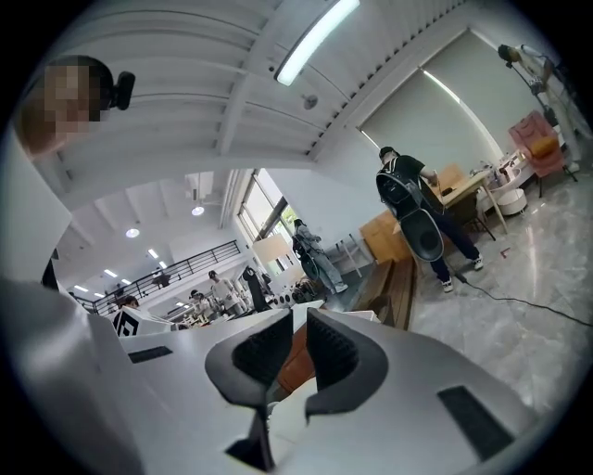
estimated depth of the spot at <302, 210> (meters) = 3.76
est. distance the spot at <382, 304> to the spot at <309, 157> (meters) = 3.29
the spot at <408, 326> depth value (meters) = 1.07
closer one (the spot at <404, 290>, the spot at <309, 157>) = spot at <404, 290>
